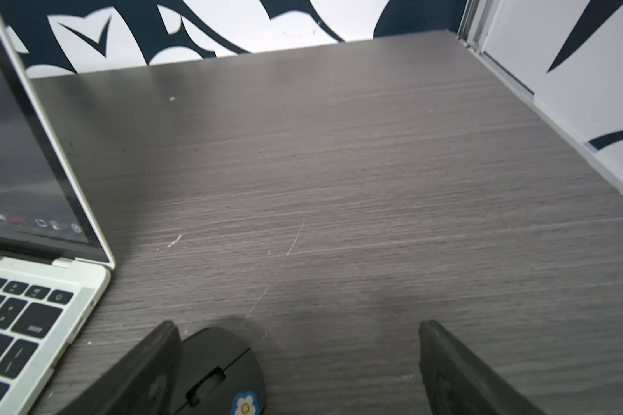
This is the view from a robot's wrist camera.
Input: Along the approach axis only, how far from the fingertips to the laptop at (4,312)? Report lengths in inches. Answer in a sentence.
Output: The laptop at (4,312) lies ahead of the gripper tips, along the gripper axis, by 2.0 in.
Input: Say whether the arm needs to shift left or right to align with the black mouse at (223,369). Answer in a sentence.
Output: To bring the tool in line with the black mouse at (223,369), nudge it left.
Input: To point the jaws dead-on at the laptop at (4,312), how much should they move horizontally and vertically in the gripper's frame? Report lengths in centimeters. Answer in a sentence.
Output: The sideways and vertical offset from the gripper's axis to the laptop at (4,312) is 19.3 cm left and 5.6 cm down.
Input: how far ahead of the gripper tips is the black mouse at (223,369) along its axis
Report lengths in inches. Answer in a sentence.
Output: Along the gripper's pointing direction, the black mouse at (223,369) lies ahead of the fingertips by 0.8 in.
